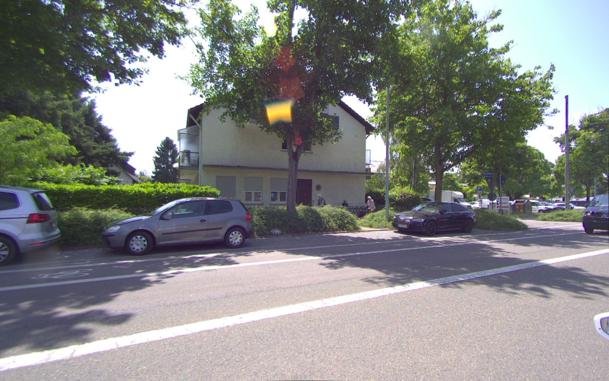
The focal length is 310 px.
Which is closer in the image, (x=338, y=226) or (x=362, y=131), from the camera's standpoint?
(x=338, y=226)

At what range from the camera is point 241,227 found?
977cm

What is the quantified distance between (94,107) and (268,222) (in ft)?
135

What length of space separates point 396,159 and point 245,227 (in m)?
20.9

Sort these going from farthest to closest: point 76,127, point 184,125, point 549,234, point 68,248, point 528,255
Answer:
point 76,127 → point 184,125 → point 549,234 → point 68,248 → point 528,255

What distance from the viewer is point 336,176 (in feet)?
76.5

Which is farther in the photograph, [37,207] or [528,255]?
[528,255]

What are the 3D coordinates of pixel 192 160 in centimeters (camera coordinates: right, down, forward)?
(-892, -243, 2431)

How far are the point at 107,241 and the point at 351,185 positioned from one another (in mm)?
18055

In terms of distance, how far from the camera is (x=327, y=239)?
1119cm

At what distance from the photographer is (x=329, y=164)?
2307 centimetres

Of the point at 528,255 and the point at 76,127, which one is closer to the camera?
the point at 528,255

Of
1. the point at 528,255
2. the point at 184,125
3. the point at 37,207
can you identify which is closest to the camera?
the point at 37,207

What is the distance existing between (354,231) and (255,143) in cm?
1051

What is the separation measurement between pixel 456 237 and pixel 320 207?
5.80 metres

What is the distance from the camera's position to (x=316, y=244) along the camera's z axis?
1012cm

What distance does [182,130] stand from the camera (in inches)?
790

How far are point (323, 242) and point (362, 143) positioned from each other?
1492 centimetres

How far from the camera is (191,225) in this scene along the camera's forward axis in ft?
28.8

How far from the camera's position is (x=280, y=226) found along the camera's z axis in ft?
42.0

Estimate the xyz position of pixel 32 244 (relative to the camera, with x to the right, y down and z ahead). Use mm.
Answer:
(-6216, 1126, 7085)

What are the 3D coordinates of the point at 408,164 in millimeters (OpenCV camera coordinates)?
(9407, -2499, 28954)

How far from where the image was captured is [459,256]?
774cm
